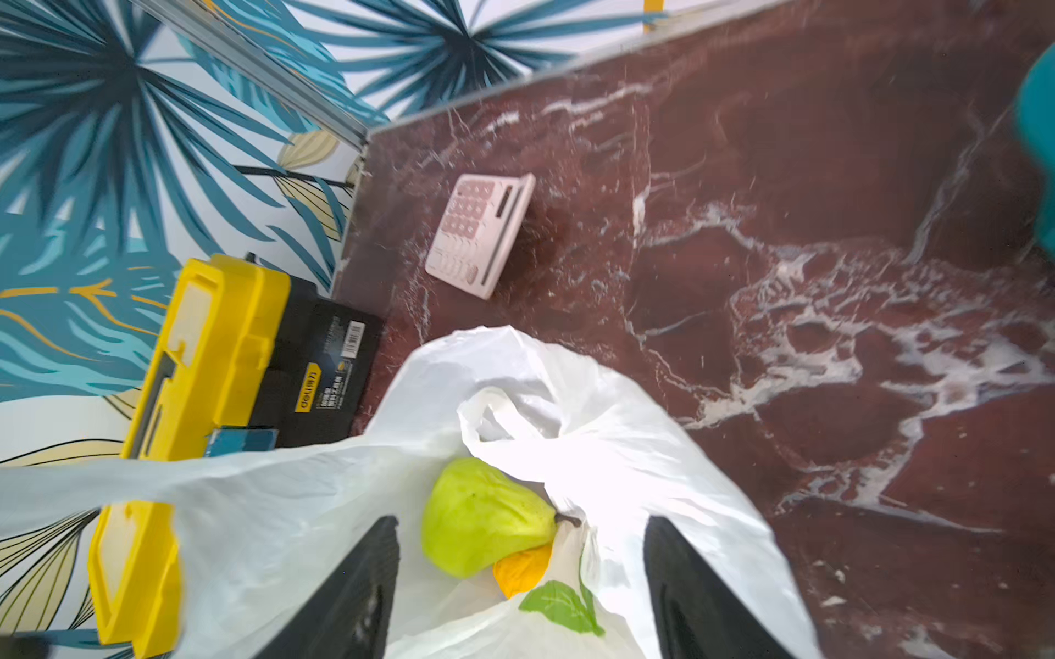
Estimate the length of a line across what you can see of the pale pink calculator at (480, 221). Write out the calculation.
True size ~ 12.0 cm
Opposite edges: (454, 286), (499, 176)
Apparent size = sqrt((499 - 454)**2 + (286 - 176)**2) = 119 px
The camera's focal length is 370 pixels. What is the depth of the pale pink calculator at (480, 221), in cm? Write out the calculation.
Distance = focal length * true size / apparent size = 370 * 12.0 / 119 = 37.3 cm
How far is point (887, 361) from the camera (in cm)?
22.1
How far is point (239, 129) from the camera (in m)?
0.536
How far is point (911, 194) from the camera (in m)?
0.230
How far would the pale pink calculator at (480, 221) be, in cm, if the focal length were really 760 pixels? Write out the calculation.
Distance = focal length * true size / apparent size = 760 * 12.0 / 119 = 76.6 cm
